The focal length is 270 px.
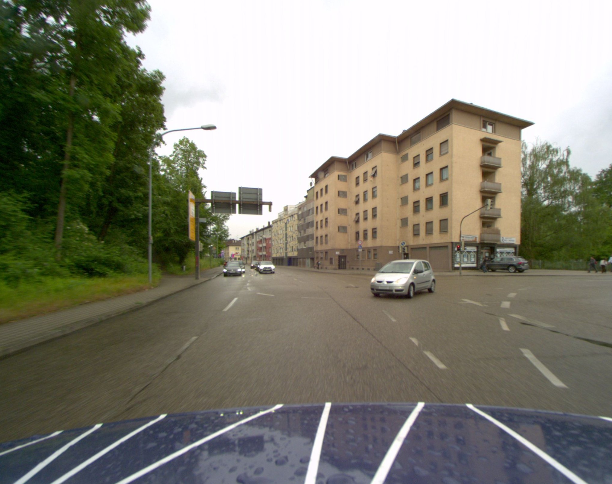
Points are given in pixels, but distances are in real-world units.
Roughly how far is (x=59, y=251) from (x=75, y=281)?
10.5 ft

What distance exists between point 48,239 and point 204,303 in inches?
453

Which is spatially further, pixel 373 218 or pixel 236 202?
pixel 373 218

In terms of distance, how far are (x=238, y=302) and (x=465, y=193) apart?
27670mm

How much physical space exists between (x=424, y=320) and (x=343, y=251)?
37.5m

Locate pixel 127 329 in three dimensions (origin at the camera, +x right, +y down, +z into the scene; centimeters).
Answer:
(-455, 227, 735)

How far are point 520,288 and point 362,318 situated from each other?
12397 millimetres

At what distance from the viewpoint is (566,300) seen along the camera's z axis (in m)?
10.0

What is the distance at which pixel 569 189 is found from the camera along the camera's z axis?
118 ft

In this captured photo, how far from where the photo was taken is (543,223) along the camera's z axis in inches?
1524

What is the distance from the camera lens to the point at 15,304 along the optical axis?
26.9 ft

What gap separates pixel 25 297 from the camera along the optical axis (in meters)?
9.74

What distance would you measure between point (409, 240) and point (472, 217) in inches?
311

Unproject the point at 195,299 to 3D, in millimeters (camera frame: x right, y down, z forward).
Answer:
(-4844, 2583, 12515)

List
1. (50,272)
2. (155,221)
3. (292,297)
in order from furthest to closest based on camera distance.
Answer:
(155,221)
(50,272)
(292,297)

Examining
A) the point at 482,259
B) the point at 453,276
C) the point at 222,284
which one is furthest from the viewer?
the point at 482,259

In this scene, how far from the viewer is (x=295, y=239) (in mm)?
72991

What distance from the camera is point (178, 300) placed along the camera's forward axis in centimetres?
1235

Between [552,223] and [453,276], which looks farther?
[552,223]

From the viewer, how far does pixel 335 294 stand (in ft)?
40.5

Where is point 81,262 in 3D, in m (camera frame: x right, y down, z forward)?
(-11.18, 1.11, 14.85)

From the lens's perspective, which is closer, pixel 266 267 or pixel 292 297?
pixel 292 297

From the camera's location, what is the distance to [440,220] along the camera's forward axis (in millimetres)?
29823
